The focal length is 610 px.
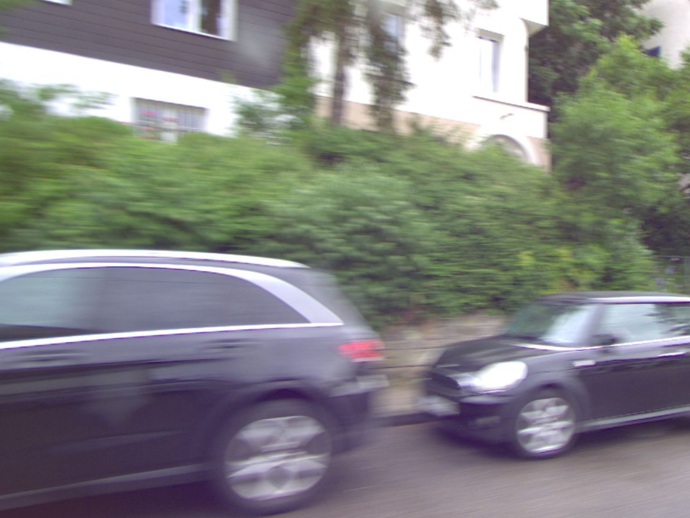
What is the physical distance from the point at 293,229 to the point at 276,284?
11.0ft

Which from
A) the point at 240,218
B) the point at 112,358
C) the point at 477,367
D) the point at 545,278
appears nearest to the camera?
the point at 112,358

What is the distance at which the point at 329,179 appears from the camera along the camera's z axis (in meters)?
9.37

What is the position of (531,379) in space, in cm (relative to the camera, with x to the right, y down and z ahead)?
(161, 101, 513)

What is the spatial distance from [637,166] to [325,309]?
283 inches

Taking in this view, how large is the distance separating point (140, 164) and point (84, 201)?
115cm

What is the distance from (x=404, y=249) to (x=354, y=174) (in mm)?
1209

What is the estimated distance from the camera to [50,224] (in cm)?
731

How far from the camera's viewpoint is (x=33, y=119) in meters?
8.52

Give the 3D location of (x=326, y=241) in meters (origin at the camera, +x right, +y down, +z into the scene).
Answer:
(-0.20, -0.22, 7.80)

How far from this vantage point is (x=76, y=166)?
7014 millimetres

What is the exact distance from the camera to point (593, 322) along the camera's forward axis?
5.52 meters

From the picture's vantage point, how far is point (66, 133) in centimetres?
779

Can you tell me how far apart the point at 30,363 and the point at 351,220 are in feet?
15.9

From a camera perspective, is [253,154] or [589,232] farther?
[589,232]

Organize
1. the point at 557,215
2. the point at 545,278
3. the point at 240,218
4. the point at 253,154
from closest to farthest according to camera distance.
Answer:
the point at 240,218 < the point at 253,154 < the point at 545,278 < the point at 557,215

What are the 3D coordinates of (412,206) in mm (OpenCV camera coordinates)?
(1067, -792, 9540)

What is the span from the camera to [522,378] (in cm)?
512

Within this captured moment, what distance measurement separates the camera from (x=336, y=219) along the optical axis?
319 inches

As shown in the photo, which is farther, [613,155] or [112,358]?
[613,155]

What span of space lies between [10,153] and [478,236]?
6110 millimetres

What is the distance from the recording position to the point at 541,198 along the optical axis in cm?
1044

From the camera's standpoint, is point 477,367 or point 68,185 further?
point 68,185
